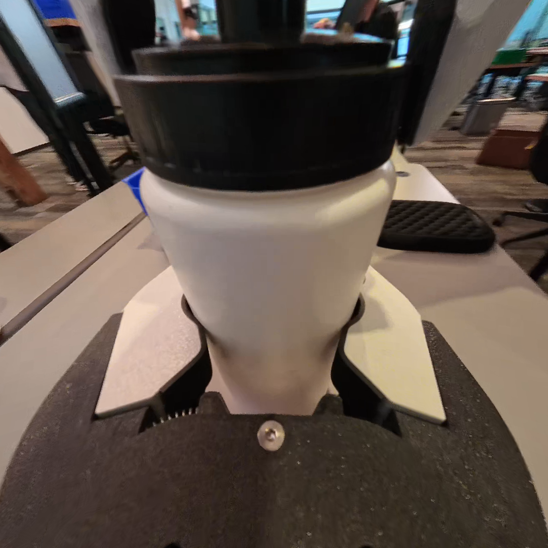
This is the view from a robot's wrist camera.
Relative to the camera, the surface at (513, 110) sits at a depth of 403.6 centimeters.
The white bottle at pixel (267, 252) appears at a camera distance of 4.9 centimeters.
The grey table at pixel (74, 296) appears at a camera distance of 29.2 centimeters.
From the surface at (483, 280) to the black screw lid at pixel (267, 133) it is 35.3 centimeters.
Between the black screw lid at pixel (267, 133) and the surface at (527, 97), the one closer to the camera is the black screw lid at pixel (267, 133).
The surface at (481, 161) sits 238.7 centimeters from the camera.
Taking the surface at (469, 247) as the reference, the surface at (15, 231) is farther away by 157.6 centimeters.
Between the surface at (483, 280) and the surface at (62, 46), the one lying at greater depth is the surface at (62, 46).
